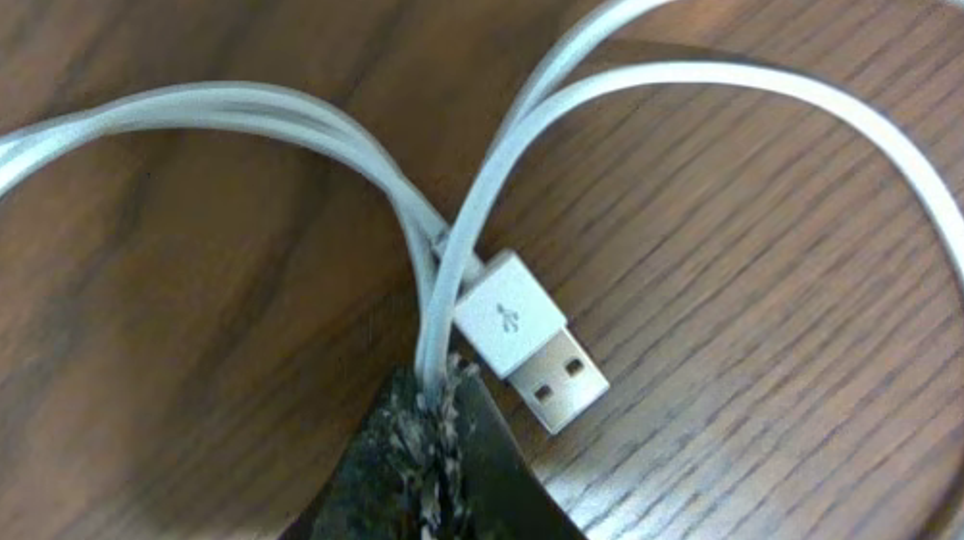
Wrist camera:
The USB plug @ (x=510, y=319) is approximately 1.3 cm in width.
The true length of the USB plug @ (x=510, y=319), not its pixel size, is 2.6 cm.
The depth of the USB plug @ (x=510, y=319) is 9.4 cm.
